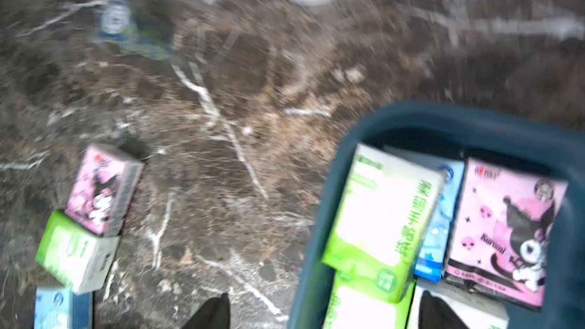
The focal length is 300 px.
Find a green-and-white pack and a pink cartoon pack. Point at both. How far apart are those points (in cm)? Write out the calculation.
Green-and-white pack: at (392, 190), depth ~ 17.0 cm
Pink cartoon pack: at (509, 204), depth ~ 17.6 cm
Difference across the image ~ 7.2 cm
Depth difference = 17.6 - 17.0 = 0.6 cm
Total distance = sqrt(difference across the image**2 + depth difference**2) = sqrt(7.2**2 + 0.6**2) = 7.2 cm
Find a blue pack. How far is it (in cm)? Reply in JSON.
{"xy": [63, 309], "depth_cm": 28.4}
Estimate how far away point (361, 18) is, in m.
0.253
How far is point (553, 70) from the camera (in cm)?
20.6
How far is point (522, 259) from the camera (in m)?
0.171
